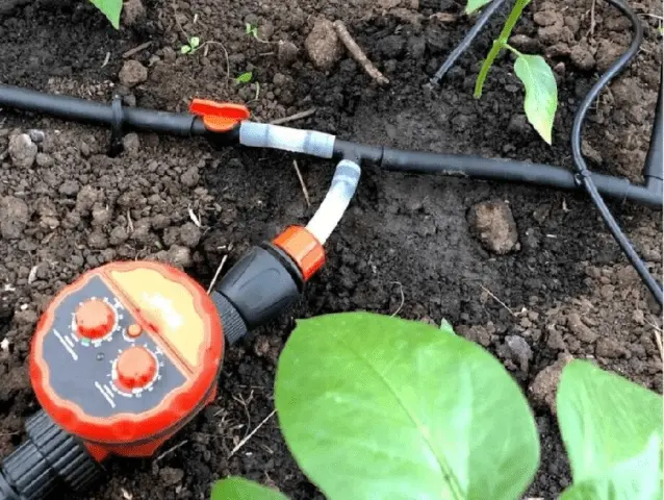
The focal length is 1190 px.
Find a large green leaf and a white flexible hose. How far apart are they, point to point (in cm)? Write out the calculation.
Large green leaf: pixel (538, 93), depth ≈ 68.1 cm
White flexible hose: pixel (335, 200), depth ≈ 69.1 cm
Offset in the image plane ≈ 13.1 cm
Depth offset = 69.1 - 68.1 = 1.0 cm
Total distance = √(offset in the image plane² + depth offset²) = √(13.1² + 1.0²) = 13.1 cm
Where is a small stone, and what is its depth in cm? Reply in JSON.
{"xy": [547, 383], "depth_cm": 67.8}
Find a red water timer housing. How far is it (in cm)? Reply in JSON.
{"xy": [126, 355], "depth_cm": 58.4}
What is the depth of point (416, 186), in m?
0.74
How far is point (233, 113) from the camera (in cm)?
71.6
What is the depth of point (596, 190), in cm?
72.4
